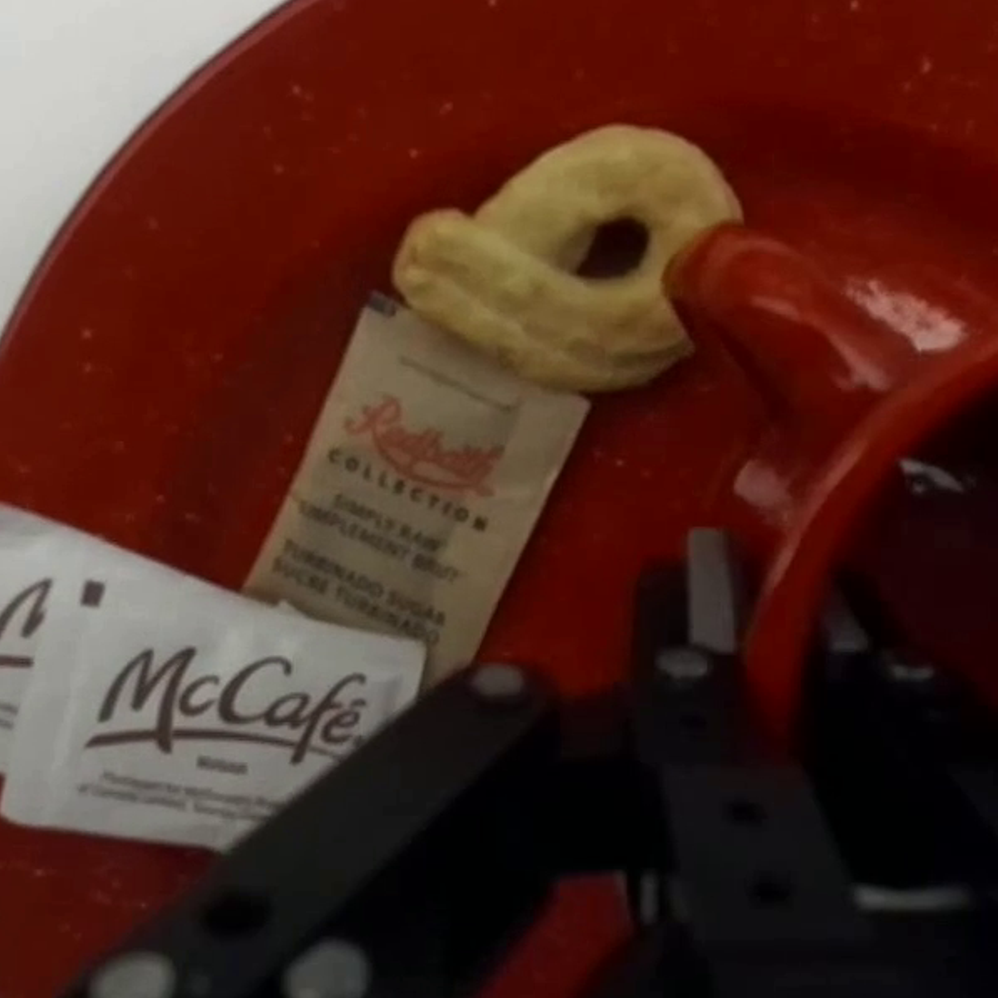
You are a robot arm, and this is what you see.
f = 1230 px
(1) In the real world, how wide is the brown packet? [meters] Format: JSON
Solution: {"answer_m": 0.042}
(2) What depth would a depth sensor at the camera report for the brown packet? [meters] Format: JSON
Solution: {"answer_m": 0.212}
